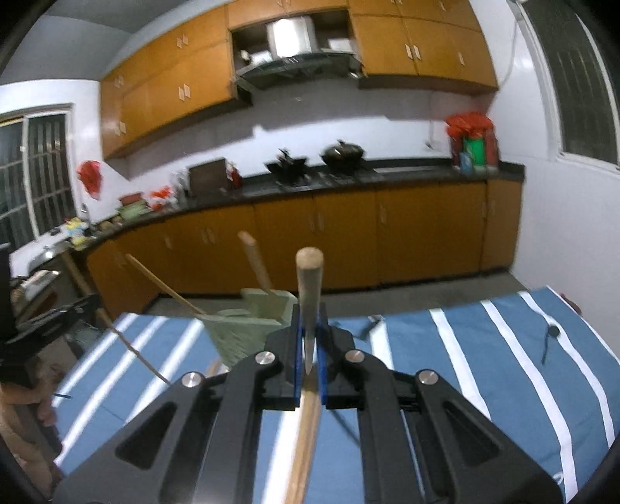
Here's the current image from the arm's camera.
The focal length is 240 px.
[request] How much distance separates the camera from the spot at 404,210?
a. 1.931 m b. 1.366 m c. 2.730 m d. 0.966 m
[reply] b
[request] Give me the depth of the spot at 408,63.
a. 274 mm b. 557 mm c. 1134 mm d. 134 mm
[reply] c
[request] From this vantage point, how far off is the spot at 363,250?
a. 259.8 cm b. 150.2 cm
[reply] b
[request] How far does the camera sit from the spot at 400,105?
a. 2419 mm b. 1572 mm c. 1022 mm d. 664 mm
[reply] b
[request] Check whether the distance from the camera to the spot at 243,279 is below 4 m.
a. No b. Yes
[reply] b
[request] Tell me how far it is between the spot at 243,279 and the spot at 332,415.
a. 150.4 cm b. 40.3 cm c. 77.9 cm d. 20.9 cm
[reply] a
